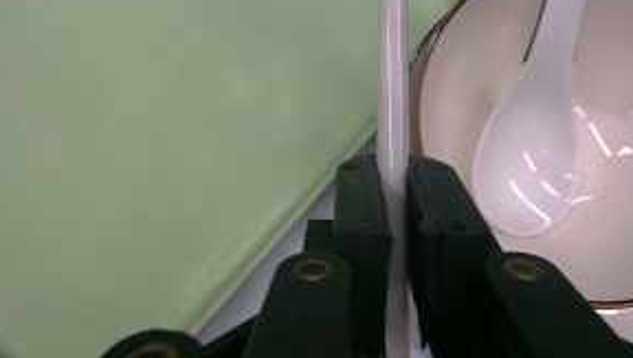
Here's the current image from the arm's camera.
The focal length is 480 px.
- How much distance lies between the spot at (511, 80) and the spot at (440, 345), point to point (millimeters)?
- Close to 128 millimeters.
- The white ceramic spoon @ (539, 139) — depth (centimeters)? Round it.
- Around 18 centimeters.
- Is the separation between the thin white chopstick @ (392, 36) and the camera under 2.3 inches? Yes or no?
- no
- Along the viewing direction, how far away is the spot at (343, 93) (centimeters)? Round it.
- Roughly 22 centimeters.
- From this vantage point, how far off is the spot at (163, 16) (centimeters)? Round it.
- Somewhere near 22 centimeters.
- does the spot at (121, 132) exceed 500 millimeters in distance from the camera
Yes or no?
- no
